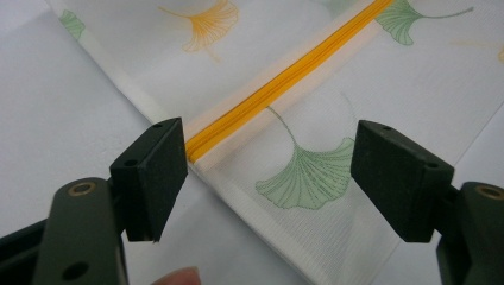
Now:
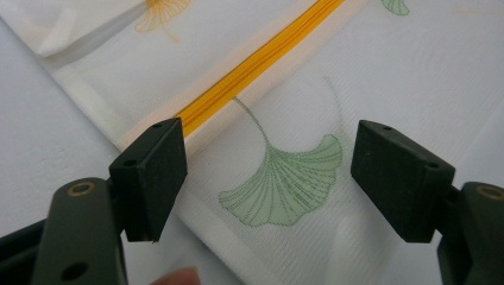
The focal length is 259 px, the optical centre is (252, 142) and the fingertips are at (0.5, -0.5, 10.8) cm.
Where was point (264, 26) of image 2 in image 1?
[291, 50]
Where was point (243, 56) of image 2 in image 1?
[274, 73]
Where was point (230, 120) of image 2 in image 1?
[264, 124]
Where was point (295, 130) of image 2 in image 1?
[318, 133]
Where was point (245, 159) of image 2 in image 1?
[277, 156]
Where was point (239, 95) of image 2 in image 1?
[272, 104]
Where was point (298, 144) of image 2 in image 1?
[321, 145]
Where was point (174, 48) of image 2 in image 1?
[215, 66]
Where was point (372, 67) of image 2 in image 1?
[383, 86]
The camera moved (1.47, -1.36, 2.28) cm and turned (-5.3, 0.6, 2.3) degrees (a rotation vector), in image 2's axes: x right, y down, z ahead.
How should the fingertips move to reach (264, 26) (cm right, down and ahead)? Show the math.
Match in image 1: (291, 50)
Lens distortion: small
With the camera's turn undone = (291, 50) rotated by (5.3, -0.6, -2.3) degrees = (285, 21)
Shift in x = 285 - 264 = 21 px
Pixels from centre = 285 - 252 = 33 px
Depth = (focal length * move right - pixels from centre * move ahead) / shift = (259 * 1.47 - 33 * 2.28) / 21 = (380.73 - 75.24) / 21 = 305.49 / 21 = 14.5 cm
Right of the camera = (x - centre x) * depth / focal length = (264 - 252) * 14.5 / 259 = 0.7 cm
Down from the camera = (y - centre y) * depth / focal length = (26 - 142) * 14.5 / 259 = -6.5 cm
From the fingertips = (right, down, depth) - fingertips = (0.7, -6.5, 14.5) - (0.5, -0.5, 10.8) = (0.2, -6.0, 3.7) cm
If I closed now, would that point be between the fingertips? no
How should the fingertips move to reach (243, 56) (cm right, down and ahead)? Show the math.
Match in image 1: (274, 73)
Lens distortion: small
With the camera's turn undone = (274, 73) rotated by (5.3, -0.6, -2.3) degrees = (269, 46)
Shift in x = 269 - 243 = 26 px
Pixels from centre = 269 - 252 = 17 px
Depth = (focal length * move right - pixels from centre * move ahead) / shift = (259 * 1.47 - 17 * 2.28) / 26 = (380.73 - 38.76) / 26 = 341.97 / 26 = 13.2 cm
Right of the camera = (x - centre x) * depth / focal length = (243 - 252) * 13.2 / 259 = -0.5 cm
Down from the camera = (y - centre y) * depth / focal length = (56 - 142) * 13.2 / 259 = -4.4 cm
From the fingertips = (right, down, depth) - fingertips = (-0.5, -4.4, 13.2) - (0.5, -0.5, 10.8) = (-1.0, -3.9, 2.4) cm
If I closed now, would that point be between the fingertips? no
